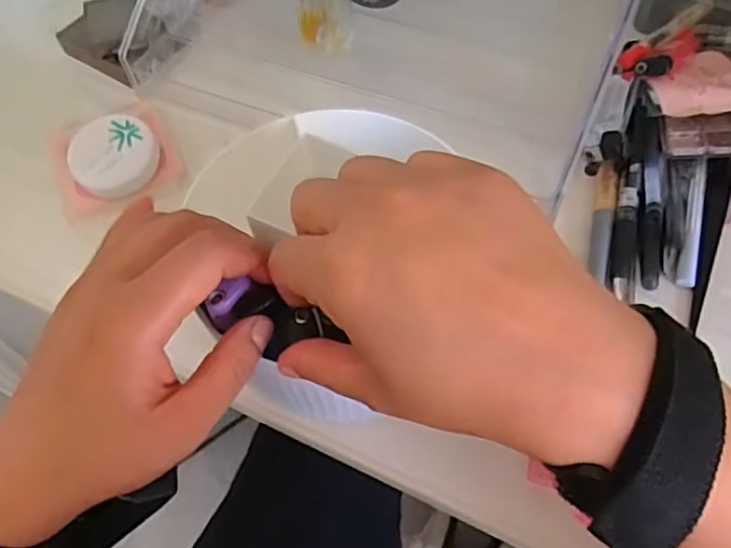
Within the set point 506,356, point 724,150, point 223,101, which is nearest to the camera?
point 506,356

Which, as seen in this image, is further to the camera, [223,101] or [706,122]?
[223,101]

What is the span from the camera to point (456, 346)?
176 millimetres

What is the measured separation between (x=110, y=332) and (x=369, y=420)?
0.152 metres

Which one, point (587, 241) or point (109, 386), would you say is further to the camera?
point (587, 241)

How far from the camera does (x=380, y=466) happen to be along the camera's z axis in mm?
318

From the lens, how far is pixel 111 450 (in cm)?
21.6

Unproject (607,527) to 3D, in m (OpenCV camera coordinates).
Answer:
(0.063, 0.066, 0.166)

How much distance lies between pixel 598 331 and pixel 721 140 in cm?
26.8

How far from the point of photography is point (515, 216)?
0.626 ft

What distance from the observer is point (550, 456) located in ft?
0.573

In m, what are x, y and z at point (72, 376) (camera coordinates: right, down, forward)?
(-0.102, 0.036, 0.212)

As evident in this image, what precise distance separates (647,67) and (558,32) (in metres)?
0.108

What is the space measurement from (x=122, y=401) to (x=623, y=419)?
0.159 m

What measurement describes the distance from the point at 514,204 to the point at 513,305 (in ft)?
0.118

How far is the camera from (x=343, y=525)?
517 millimetres

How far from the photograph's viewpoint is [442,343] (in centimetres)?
17.7

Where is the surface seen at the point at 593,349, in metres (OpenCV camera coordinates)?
(0.064, 0.021, 0.175)

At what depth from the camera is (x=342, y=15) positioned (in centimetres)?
39.6

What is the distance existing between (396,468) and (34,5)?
1.586 feet

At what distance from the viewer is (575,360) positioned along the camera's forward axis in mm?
174

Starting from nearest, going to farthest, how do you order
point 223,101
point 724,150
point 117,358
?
1. point 117,358
2. point 724,150
3. point 223,101
